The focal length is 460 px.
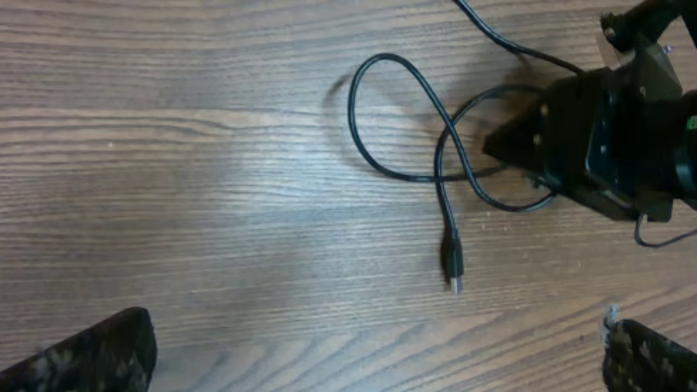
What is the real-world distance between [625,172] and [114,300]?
32.0 cm

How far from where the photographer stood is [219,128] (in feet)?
1.044

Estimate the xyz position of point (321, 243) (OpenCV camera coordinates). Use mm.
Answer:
(-18, 34, 334)

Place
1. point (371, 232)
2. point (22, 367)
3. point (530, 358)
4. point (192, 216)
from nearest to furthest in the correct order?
point (22, 367)
point (192, 216)
point (371, 232)
point (530, 358)

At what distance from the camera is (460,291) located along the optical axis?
0.358 m

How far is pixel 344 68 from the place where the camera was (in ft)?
1.104

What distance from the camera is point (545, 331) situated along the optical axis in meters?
0.375

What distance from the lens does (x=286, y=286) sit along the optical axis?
32.9 cm

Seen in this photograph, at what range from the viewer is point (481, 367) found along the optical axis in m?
0.363

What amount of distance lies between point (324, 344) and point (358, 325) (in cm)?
2.7

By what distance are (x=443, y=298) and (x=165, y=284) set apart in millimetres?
198

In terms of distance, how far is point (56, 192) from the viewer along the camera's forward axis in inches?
11.74

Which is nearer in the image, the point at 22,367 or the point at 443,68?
the point at 22,367

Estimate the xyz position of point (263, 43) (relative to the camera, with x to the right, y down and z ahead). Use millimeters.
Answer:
(-59, -107, 324)

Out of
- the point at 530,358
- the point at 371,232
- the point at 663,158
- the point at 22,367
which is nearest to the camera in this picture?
the point at 22,367

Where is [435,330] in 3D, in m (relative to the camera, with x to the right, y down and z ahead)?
(0.067, 0.102, 0.354)

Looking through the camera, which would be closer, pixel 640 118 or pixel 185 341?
pixel 640 118

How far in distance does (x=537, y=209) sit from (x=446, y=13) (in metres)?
0.176

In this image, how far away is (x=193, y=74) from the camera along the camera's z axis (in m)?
0.314

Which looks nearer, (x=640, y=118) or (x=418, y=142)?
(x=640, y=118)

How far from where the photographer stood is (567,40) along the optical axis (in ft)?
1.244

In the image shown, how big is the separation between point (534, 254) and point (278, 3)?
0.279m

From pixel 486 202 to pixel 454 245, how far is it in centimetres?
4.5
